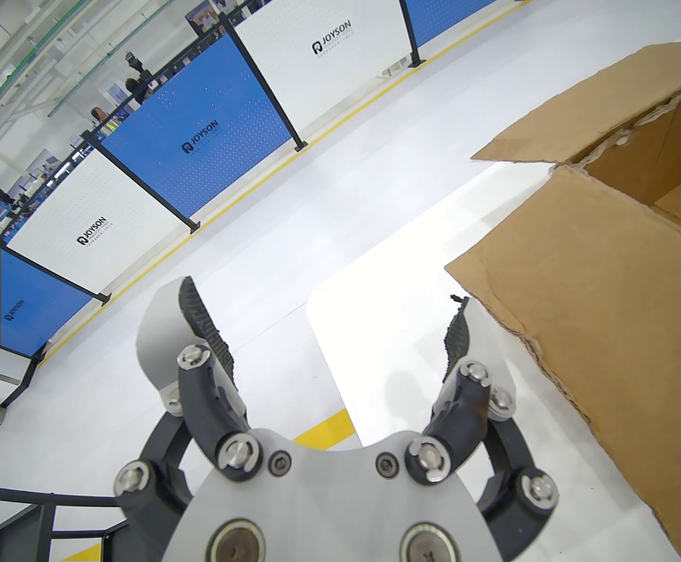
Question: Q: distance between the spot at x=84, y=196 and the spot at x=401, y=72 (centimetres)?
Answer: 328.6 centimetres

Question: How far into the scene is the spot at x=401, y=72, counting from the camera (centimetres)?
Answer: 248.9 centimetres

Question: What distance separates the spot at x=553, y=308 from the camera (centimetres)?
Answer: 16.8 centimetres

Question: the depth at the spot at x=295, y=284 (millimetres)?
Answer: 1558 millimetres

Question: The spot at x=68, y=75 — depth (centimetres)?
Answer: 460.8 centimetres

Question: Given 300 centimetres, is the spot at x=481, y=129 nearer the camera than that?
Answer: Yes

